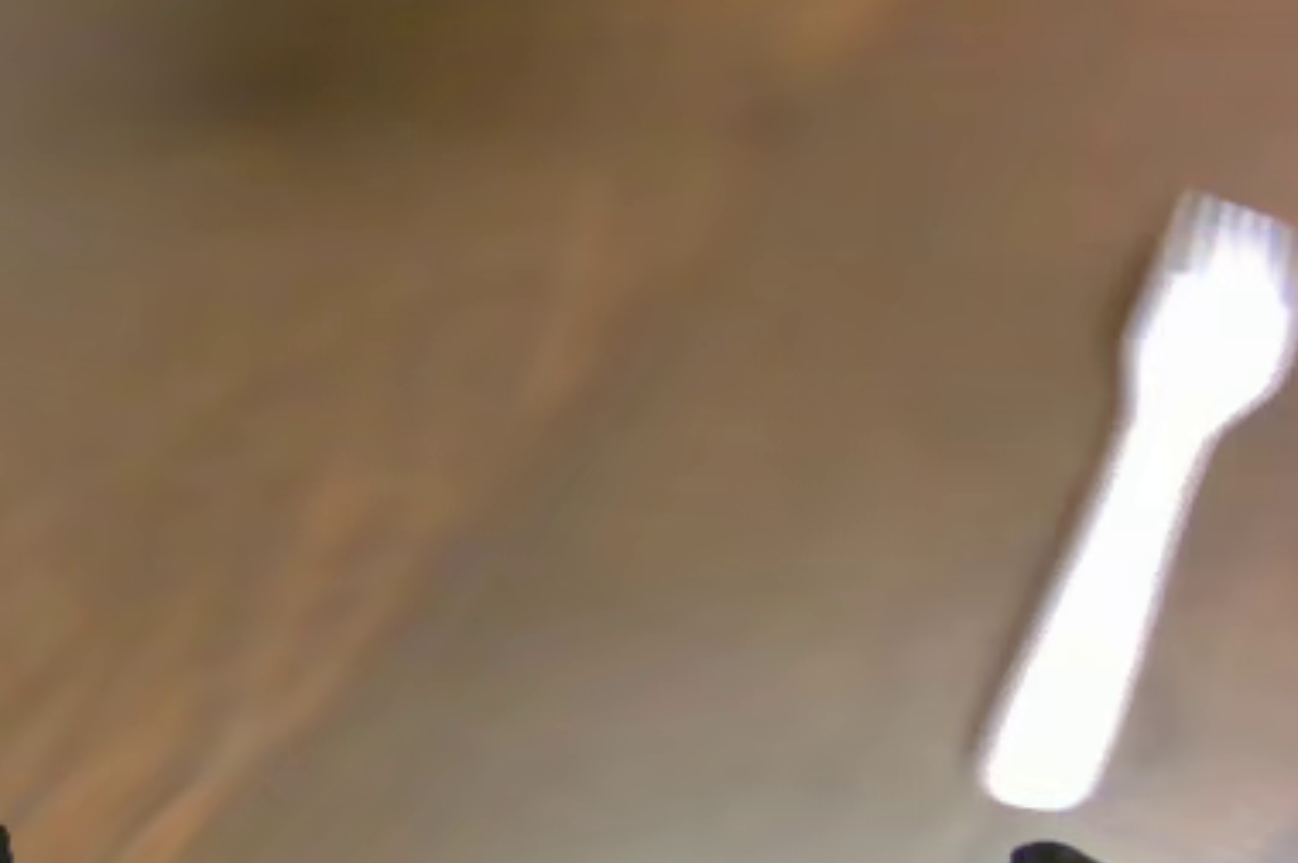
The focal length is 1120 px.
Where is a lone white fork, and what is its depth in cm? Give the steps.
Location: (1142, 535)
Edges: (1042, 811), (1256, 211)
Span in pixels = sqrt((1256 - 1042)^2 + (811 - 211)^2) = 637 px
Real span: about 15.8 cm
Distance = focal length * real span / span in pixels = 1120 * 15.8 / 637 = 27.8 cm
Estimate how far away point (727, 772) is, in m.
0.295
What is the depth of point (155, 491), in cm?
32.0
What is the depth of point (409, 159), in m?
0.306
